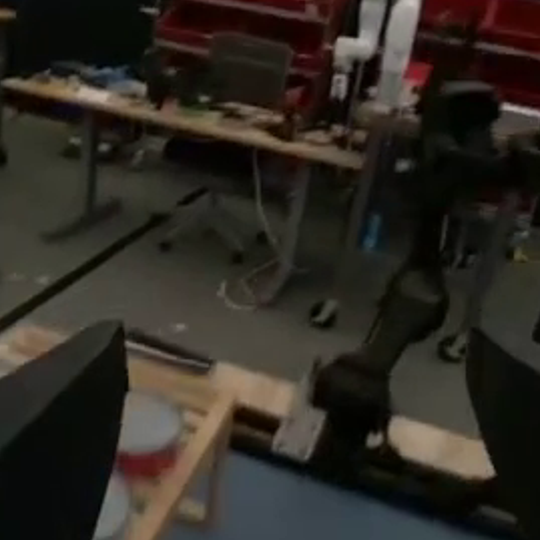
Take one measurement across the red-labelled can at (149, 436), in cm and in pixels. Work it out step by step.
Actual size ≈ 7.1 cm
Opposite edges: (143, 479), (156, 397)
Apparent size = √((156 - 143)² + (479 - 397)²) = 83 px
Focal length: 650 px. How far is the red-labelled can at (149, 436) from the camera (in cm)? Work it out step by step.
Depth = focal length · actual size / apparent size = 650 · 7.1 / 83 = 55.6 cm
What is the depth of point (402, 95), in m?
2.650
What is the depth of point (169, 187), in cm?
425.4
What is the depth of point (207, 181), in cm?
391.8
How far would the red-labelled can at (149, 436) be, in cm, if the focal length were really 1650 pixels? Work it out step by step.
Depth = focal length · actual size / apparent size = 1650 · 7.1 / 83 = 141.1 cm
